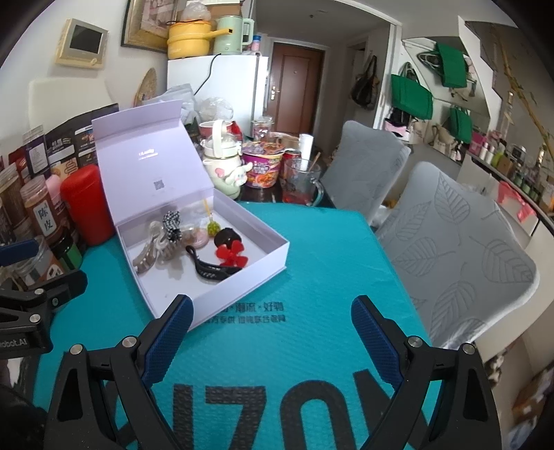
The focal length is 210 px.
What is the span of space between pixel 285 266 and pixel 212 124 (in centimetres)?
43.4

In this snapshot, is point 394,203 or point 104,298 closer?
point 104,298

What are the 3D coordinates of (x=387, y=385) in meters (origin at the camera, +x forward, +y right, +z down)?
(0.202, 0.155, 0.200)

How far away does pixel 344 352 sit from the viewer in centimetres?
24.5

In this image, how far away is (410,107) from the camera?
48.83 inches

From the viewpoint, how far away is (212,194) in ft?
1.440

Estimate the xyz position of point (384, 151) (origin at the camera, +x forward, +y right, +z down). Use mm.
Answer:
(683, 427, -323)

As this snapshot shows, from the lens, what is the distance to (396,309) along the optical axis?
0.295m

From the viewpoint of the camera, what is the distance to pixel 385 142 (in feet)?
2.300

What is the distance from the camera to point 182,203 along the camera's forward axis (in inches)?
15.54

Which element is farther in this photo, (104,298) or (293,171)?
(293,171)

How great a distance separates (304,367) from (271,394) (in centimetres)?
5.4

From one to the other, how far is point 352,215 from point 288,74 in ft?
12.315

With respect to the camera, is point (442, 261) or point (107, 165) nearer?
point (107, 165)

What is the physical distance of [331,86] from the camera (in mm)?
2711

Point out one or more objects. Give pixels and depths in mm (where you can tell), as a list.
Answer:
- checkered clip (171, 223): 312 mm
- green bead pin (213, 227): 383 mm
- red flower clip (232, 256): 333 mm
- black toothed hair clip (208, 268): 309 mm
- red canister (88, 204)
- open white box (277, 258): 322 mm

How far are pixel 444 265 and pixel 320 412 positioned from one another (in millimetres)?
402

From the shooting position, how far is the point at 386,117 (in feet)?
4.898
